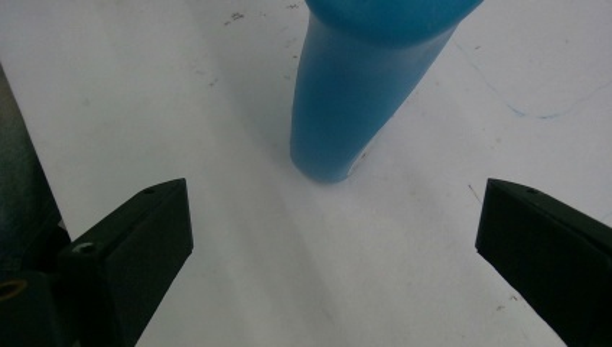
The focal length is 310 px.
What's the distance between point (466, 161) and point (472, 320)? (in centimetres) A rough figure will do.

Approximately 10cm

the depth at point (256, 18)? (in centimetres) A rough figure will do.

Approximately 24cm

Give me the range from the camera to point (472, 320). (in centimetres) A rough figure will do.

Approximately 19cm

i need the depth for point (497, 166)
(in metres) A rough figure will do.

Approximately 0.21m

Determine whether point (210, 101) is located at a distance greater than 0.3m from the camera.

No

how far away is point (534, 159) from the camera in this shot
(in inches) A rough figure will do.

Approximately 8in

